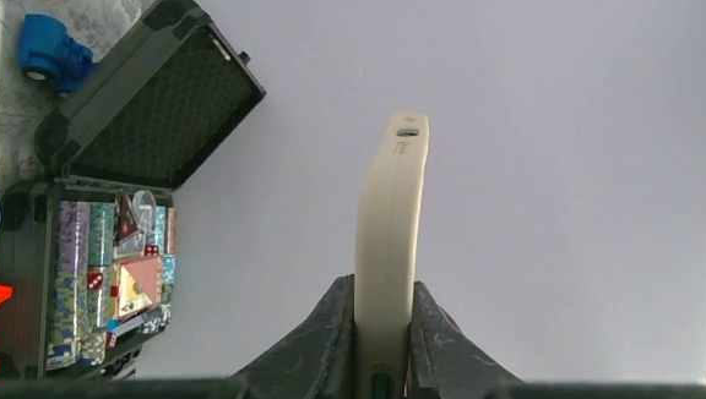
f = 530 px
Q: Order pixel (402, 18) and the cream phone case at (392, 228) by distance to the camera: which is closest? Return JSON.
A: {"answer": "cream phone case at (392, 228)"}
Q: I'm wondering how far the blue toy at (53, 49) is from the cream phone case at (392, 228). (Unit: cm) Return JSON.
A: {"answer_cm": 55.1}
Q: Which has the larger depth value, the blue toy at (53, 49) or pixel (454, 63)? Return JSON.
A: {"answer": "pixel (454, 63)"}
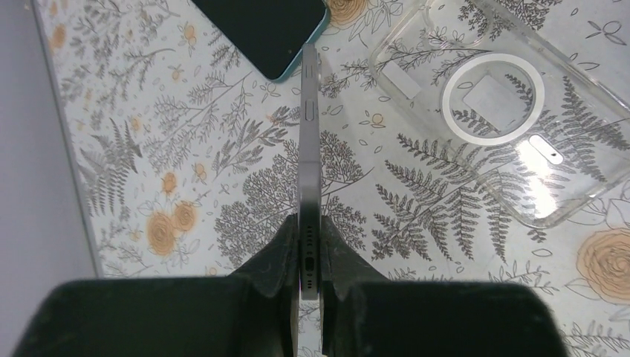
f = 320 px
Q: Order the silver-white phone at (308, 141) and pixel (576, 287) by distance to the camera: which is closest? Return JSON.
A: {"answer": "silver-white phone at (308, 141)"}
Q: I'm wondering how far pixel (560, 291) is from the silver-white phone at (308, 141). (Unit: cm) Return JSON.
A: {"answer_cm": 17.5}
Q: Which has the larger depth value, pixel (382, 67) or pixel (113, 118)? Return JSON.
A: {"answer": "pixel (113, 118)"}
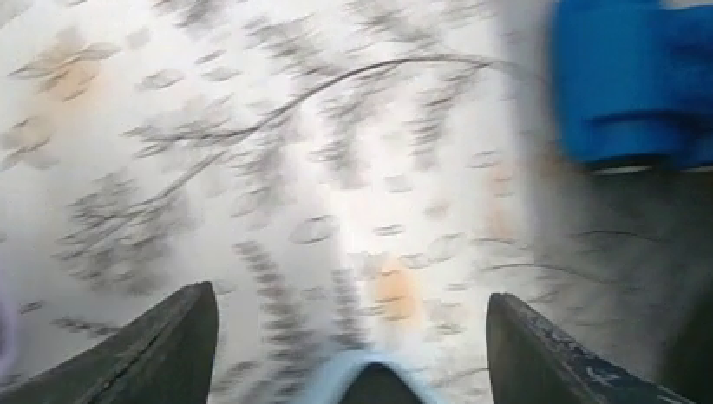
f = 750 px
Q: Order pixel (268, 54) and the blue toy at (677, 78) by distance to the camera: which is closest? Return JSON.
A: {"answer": "pixel (268, 54)"}
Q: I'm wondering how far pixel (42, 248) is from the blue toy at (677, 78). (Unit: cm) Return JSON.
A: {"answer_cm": 18.0}
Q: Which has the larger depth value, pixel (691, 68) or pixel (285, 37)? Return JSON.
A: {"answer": "pixel (691, 68)"}
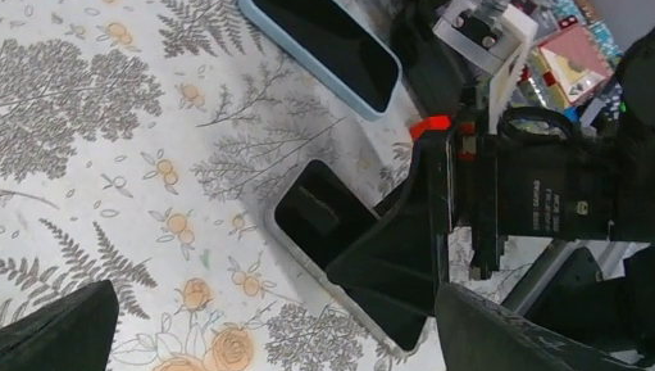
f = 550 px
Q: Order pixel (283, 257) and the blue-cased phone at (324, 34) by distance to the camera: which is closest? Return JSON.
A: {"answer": "pixel (283, 257)"}
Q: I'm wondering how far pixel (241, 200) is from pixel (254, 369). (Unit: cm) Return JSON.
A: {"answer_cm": 10.8}
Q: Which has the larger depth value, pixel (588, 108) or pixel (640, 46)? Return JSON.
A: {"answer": "pixel (588, 108)"}
